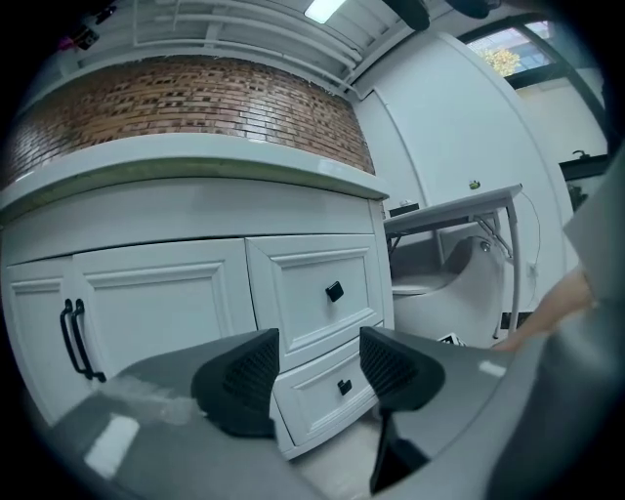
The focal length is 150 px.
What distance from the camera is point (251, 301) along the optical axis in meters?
0.192

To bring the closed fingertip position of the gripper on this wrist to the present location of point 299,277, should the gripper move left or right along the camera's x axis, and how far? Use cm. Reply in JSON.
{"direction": "left", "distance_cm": 3.4}

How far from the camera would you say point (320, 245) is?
0.854ft

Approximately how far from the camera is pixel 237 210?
19.7 cm

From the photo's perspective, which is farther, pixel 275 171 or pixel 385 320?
pixel 385 320

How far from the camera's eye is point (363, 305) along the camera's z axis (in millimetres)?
311

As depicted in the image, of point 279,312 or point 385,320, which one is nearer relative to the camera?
point 279,312

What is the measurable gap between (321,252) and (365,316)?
183 mm

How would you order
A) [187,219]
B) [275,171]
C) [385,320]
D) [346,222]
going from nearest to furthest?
[187,219], [275,171], [346,222], [385,320]

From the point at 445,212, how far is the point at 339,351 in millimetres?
612

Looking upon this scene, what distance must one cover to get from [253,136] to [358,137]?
1.091 meters

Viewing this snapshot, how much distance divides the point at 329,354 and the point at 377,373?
21.6cm

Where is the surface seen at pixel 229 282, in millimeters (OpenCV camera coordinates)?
(-116, 42, 180)

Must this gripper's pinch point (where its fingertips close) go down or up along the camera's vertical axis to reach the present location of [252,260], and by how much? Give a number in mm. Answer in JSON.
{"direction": "up", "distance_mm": 41}

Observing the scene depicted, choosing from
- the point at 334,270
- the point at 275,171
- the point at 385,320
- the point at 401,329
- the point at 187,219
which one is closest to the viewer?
the point at 187,219

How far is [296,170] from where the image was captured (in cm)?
21.8

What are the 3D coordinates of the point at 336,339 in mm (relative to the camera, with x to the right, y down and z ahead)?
(40, 167, 255)

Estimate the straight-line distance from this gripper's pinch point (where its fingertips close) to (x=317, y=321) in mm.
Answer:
153

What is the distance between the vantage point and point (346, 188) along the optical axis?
0.979ft

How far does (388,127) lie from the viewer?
41.93 inches

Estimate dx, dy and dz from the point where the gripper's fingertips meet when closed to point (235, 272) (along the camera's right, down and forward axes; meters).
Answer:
(-0.116, -0.024, 0.076)

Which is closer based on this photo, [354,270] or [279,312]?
[279,312]

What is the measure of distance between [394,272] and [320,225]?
1103mm

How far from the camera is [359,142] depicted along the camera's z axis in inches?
48.69

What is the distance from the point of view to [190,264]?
156 mm

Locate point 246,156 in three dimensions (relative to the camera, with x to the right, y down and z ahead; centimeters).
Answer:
(-9.5, -13.2, 17.3)

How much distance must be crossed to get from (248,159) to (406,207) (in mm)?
799
